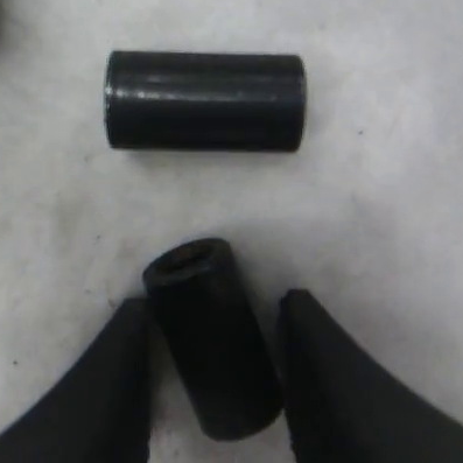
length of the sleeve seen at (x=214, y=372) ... 0.04 metres.
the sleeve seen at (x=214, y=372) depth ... 0.10 metres.
